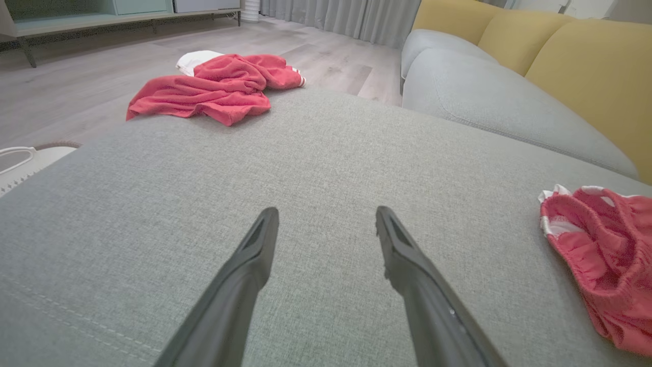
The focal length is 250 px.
Relative to the camera, is the grey sofa seen at (316, 153) nearer than the surface at (395, 32)?
Yes

Can you measure the surface at (364, 142) to the grey sofa seen at (316, 153) (mm)?
68 mm

Estimate, in the real 3D scene, the distance from the surface at (402, 37) to the surface at (539, 257). (Unit: mm)
3670 mm

